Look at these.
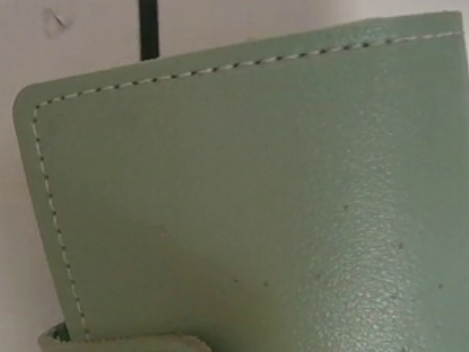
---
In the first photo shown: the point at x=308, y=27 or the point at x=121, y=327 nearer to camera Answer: point at x=121, y=327
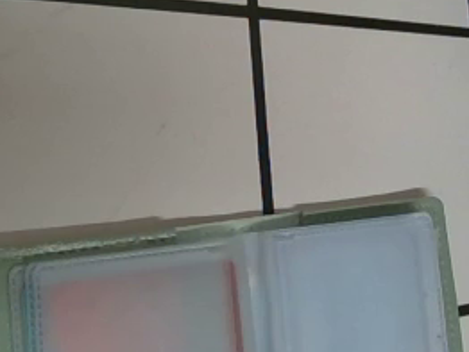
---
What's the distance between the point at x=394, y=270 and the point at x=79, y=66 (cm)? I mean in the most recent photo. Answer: 11.7
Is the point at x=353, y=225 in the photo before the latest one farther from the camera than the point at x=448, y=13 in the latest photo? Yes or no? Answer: No
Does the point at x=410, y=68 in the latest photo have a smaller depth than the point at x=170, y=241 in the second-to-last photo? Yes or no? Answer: No
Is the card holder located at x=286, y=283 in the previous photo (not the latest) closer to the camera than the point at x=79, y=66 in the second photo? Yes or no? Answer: Yes
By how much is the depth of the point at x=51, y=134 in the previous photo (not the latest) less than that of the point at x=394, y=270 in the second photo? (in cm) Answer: 13.2
